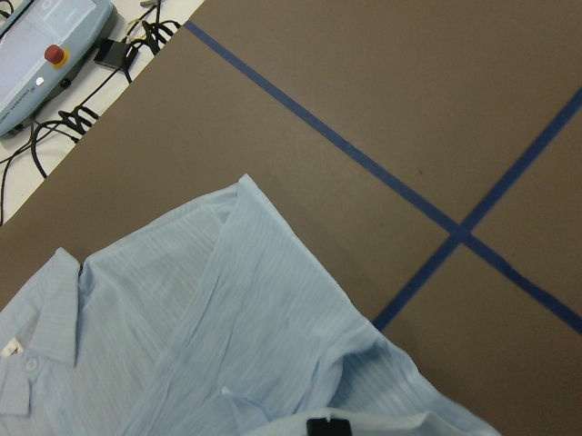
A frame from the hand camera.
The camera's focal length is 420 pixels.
**Find the distance between pixel (514,375) and the camera. A rough figure will do.**
11 inches.

**Pixel (88,302) is how far from the camera? A rough figure will do.**
17 inches.

**which of pixel (344,340) and pixel (458,57) does the camera see from farther away**
Pixel (458,57).

**What is the distance between the camera and pixel (11,419)? A rough figure will do.**
17 inches.

**Along the viewing direction, how far away is pixel (435,217)? A rough figure will do.**
13 inches.

